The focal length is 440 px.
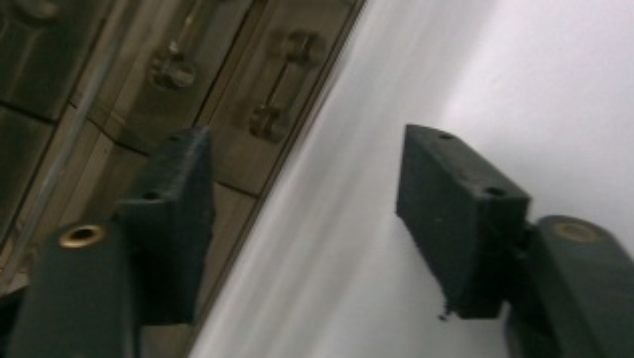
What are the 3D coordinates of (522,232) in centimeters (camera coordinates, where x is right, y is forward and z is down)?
(3.5, 7.7, 0.9)

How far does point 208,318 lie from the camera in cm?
15.0

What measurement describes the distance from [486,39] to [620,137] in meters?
0.042

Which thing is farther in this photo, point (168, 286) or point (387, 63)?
point (387, 63)

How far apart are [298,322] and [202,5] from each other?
92mm

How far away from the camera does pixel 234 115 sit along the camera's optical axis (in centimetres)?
13.1

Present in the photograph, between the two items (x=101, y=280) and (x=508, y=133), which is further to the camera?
(x=508, y=133)

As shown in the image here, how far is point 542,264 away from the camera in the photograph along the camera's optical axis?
7.0cm

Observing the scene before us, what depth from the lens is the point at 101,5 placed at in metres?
0.098

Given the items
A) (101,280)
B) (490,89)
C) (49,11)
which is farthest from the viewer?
(490,89)

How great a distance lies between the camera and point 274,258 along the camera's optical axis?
5.54 inches

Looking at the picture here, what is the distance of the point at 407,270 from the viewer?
0.113m

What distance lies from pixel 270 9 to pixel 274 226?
68 millimetres

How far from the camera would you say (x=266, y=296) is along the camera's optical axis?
0.138 m

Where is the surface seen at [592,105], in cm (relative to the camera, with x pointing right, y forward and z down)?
(6.0, 10.0, -1.6)

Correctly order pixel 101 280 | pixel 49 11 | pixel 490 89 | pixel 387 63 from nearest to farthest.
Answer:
pixel 101 280 < pixel 49 11 < pixel 490 89 < pixel 387 63

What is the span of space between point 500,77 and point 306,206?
0.214ft

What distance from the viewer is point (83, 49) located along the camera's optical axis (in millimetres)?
99

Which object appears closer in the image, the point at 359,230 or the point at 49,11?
the point at 49,11

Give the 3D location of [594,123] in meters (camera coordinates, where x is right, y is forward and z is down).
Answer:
(0.059, 0.098, -0.012)

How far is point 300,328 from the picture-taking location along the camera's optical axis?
0.126 m

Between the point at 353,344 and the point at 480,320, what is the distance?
0.033 metres

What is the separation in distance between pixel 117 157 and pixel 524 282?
9.8 centimetres
